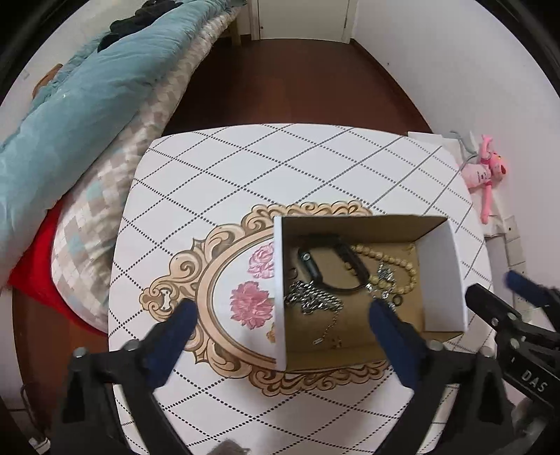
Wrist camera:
Say which is nearer to the lens: point (418, 257) or point (446, 225).

Point (446, 225).

Which one is closer up, point (234, 183) or point (290, 268)?

Point (290, 268).

What depth does the camera see point (282, 373) at in m?

About 0.185 metres.

From this vantage point, how far off is point (359, 78) in m?

About 1.082 metres.

Please estimate how far point (446, 225) lies from point (290, 268). Use m.

About 0.170 metres.

What's the camera's distance to point (192, 221) in m?

About 0.239 metres.

How far apart are point (234, 183) and point (282, 373) in real space, point to point in m?

About 0.224 metres.

How far are point (359, 78) and point (192, 221) from each other in m?

About 1.489 metres.

